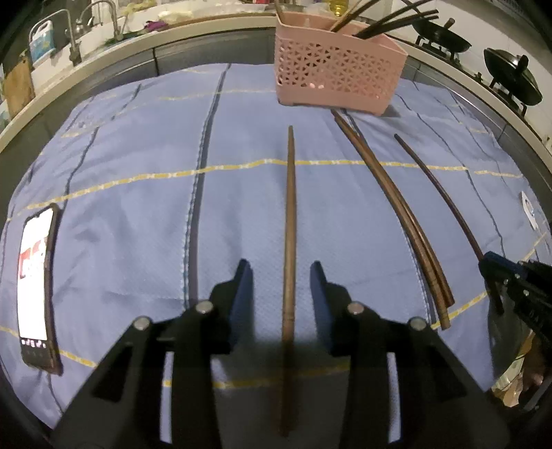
Checking: how far is the brown chopstick located at 291,207 from my camera right now? Round it.
Answer: about 6 inches
How much is the distance from the brown chopstick located at 291,207 to the pink basket located at 336,74? Round it.
Answer: about 7 inches
Say whether the pink basket located at 336,74 is located less than 15 inches from the camera that shot this.
Answer: yes
How far from the camera would you say point 335,48 is? Round it.
Answer: about 7 inches
Could you work out the distance between point 200,299 and point 226,84? Round it.
Answer: about 12 inches
If I drew a straight line from point 408,138 to point 335,48, how long would it be? Round it.
Answer: about 6 inches
